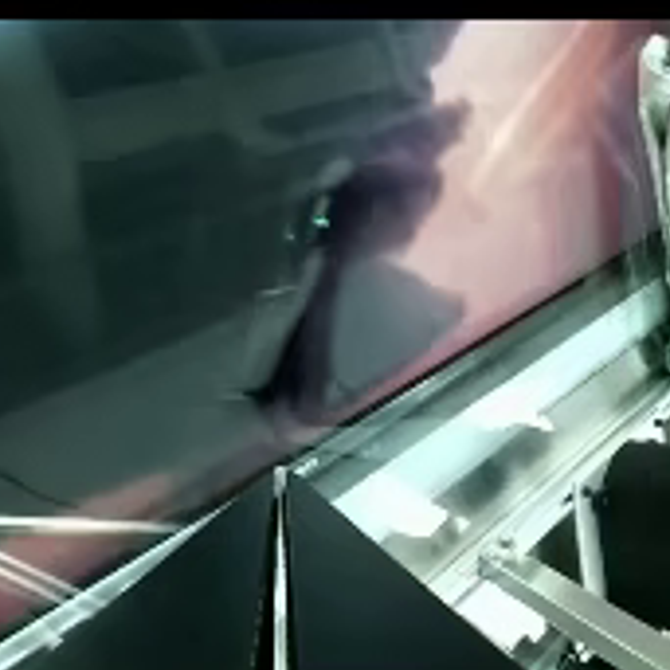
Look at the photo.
Next: the spot at (385, 107) or the spot at (48, 72), which is closer to the camera?
spot at (48, 72)
What distance separates the spot at (385, 107) from the spot at (178, 307) (cm)? Just the number.
18.1
Please determine whether the spot at (178, 307) is closer to the camera than the spot at (409, 237). Answer yes or no.
yes
Say how far the spot at (48, 72) is from the spot at (464, 468). Give it in cm. Just the number.
37.1
What's the range from the camera to the spot at (182, 170) (cm)? Just the number.
43.2
For this image, determine the depth of the spot at (280, 287). Give it in cm. Just the number.
48.8
From the camera's point of view, is the spot at (464, 468) more than 40 centimetres away? Answer yes or no.
yes
